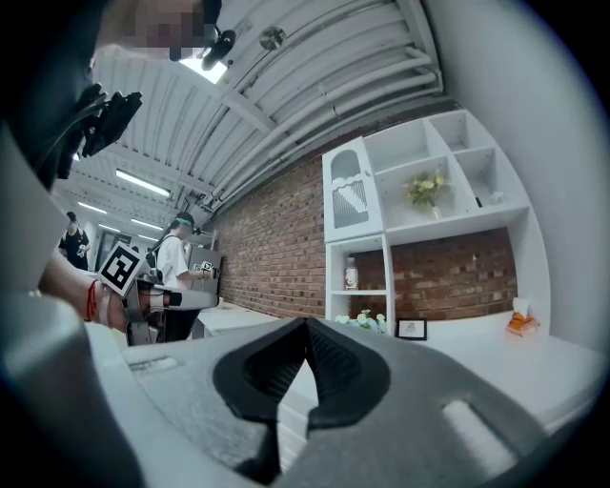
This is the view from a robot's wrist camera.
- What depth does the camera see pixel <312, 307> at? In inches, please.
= 41.6
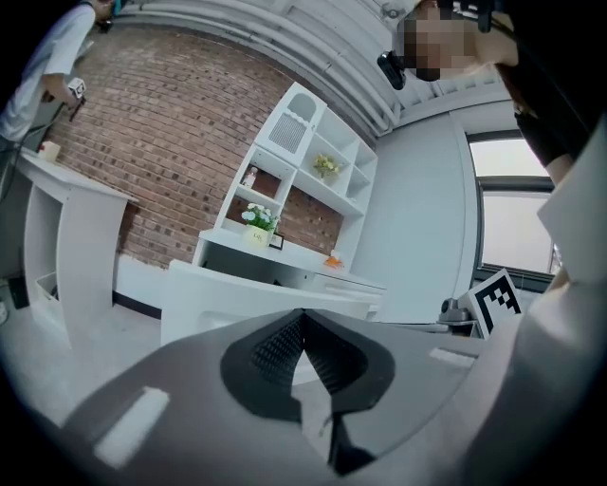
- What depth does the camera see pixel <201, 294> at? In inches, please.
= 5.5
